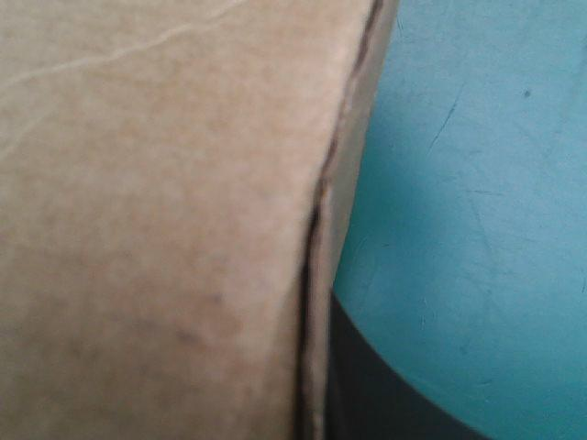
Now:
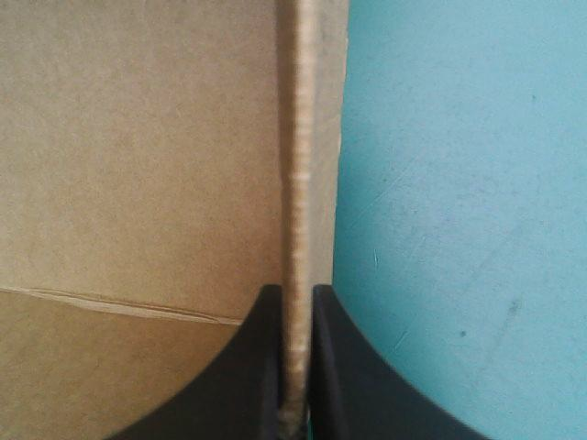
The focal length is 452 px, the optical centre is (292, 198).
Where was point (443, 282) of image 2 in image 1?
[495, 37]
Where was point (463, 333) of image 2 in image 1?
[529, 95]
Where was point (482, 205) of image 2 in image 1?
out of view
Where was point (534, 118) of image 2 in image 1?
out of view
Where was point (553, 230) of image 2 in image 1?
out of view
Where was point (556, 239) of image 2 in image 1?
out of view
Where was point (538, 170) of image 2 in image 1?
out of view
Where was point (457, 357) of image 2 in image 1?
[523, 127]
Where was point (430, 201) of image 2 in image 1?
out of view
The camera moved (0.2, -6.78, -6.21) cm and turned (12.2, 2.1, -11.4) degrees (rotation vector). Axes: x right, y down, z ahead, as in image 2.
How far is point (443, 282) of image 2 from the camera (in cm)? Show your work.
Same point in image 1: (495, 37)
Lens distortion: small
Without the rotation = (495, 37) rotated by (-12.2, -2.1, 11.4) degrees = (485, 179)
Disparity in y = 179 - 282 = -103 px
Pixels from centre = 179 - 198 = -19 px
Depth = (focal length * move down - pixels from centre * move ahead) / disparity = (452 * (-6.78) - (-19) * (-6.21)) / (-103) = (-3064.56 - 117.99) / (-103) = -3182.55 / (-103) = 30.9 cm
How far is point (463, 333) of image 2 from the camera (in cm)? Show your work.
Same point in image 1: (529, 95)
Lens distortion: small
Without the rotation = (529, 95) rotated by (-12.2, -2.1, 11.4) degrees = (511, 239)
Disparity in y = 239 - 333 = -94 px
Pixels from centre = 239 - 198 = 41 px
Depth = (focal length * move down - pixels from centre * move ahead) / disparity = (452 * (-6.78) - 41 * (-6.21)) / (-94) = (-3064.56 - (-254.61)) / (-94) = -2809.95 / (-94) = 29.9 cm
